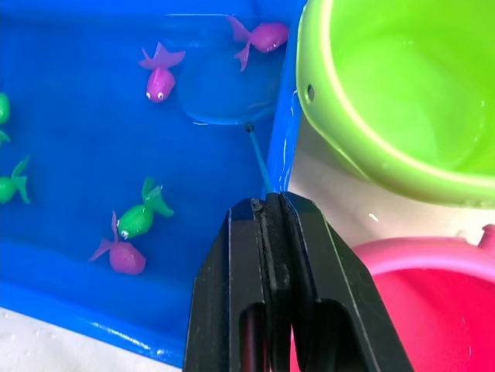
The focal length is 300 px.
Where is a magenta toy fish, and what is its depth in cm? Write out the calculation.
Pixel: (160, 81)
Endpoints: (147, 96), (164, 47)
Span in pixels = sqrt((164 - 147)^2 + (96 - 47)^2) = 52 px
Physical span: about 3.5 cm
Distance from the camera = focal length * physical span / span in pixels = 300 * 3.5 / 52 = 20.2 cm
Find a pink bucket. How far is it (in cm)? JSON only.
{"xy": [441, 306], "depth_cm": 15.7}
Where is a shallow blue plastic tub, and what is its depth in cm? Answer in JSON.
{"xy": [85, 120], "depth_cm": 20.5}
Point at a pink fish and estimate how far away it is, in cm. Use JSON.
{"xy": [267, 36], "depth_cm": 17.3}
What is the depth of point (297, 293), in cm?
6.1
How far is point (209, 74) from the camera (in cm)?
18.9
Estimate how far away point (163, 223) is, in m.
0.18
